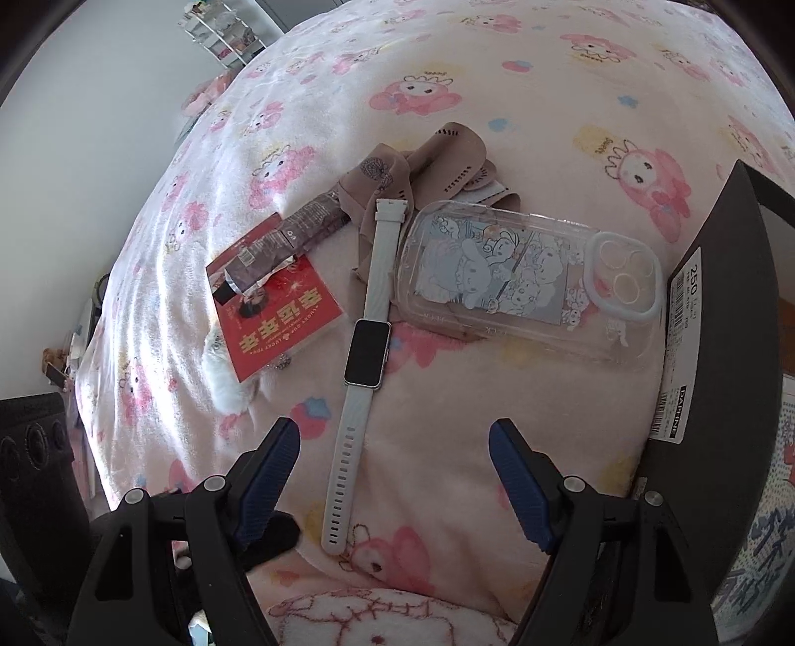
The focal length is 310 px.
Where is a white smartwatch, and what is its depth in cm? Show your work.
Location: (359, 365)
Edges: (344, 373), (382, 380)
Apparent size = √((382 - 344)² + (380 - 373)²) = 39 px
Real size ≈ 2.4 cm
Depth = focal length · real size / apparent size = 310 · 2.4 / 39 = 19.1 cm
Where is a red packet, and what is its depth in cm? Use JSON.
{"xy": [278, 318], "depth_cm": 21.2}
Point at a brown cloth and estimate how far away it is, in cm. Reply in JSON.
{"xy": [397, 168], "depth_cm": 17.6}
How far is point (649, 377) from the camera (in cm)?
12.2
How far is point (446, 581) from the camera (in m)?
0.129
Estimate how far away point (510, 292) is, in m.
0.152
